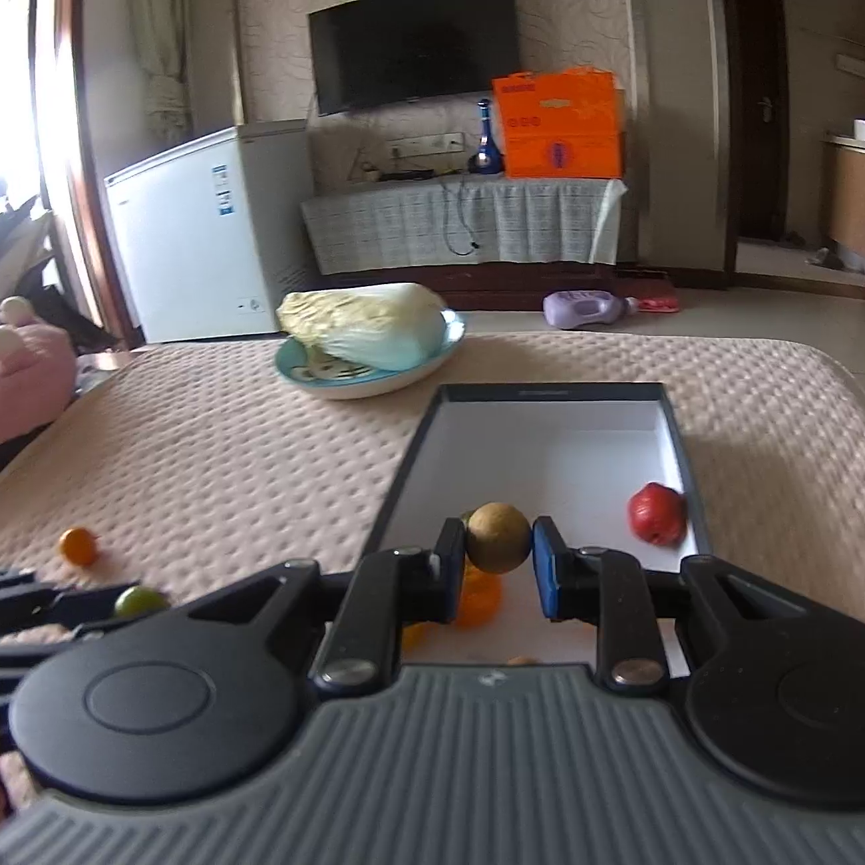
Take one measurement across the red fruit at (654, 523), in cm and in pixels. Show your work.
Physical size ≈ 3.4 cm
Edges: (647, 543), (669, 487)
Size in the image = √((669 − 647)² + (543 − 487)²) = 60 px
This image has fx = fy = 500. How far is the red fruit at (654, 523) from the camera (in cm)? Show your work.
Depth = focal length × physical size / size in the image = 500 × 3.4 / 60 = 28.3 cm
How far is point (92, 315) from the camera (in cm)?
183.5
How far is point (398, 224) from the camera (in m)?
1.734
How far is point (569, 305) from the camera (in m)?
1.644
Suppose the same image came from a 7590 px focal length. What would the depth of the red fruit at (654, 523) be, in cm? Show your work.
Depth = focal length × physical size / size in the image = 7590 × 3.4 / 60 = 430.1 cm
